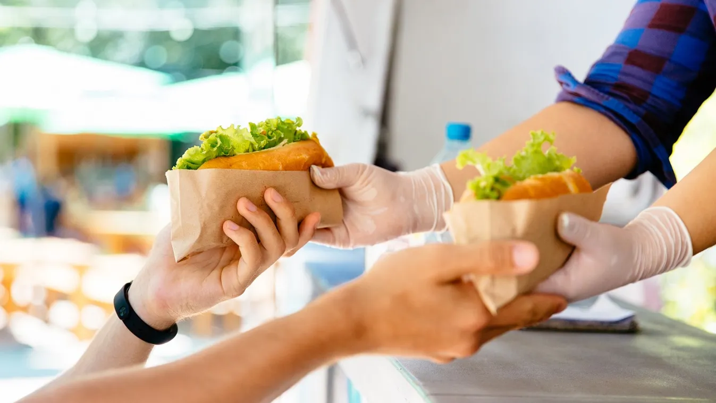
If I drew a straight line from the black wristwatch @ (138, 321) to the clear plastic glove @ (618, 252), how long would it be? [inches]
17.3 inches
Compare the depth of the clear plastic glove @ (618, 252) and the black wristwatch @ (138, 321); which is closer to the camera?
The clear plastic glove sits closer.
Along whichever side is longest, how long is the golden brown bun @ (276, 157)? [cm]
Approximately 12.1 centimeters.
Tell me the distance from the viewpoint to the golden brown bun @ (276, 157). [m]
Close to 0.916 meters.
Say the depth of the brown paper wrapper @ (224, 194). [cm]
It's about 87.6 centimeters away.
